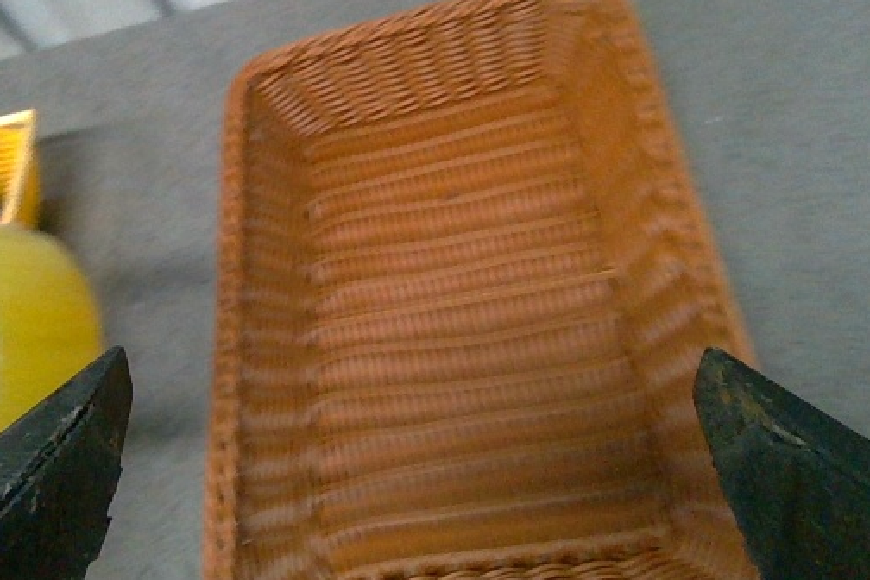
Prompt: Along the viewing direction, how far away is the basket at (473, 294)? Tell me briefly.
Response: 0.385 m from the camera.

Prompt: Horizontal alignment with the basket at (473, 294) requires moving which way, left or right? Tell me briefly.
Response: Right, judging by the image.

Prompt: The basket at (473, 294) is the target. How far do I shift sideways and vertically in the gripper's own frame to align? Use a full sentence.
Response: Move the gripper 0.064 m to the right and 0.163 m down.

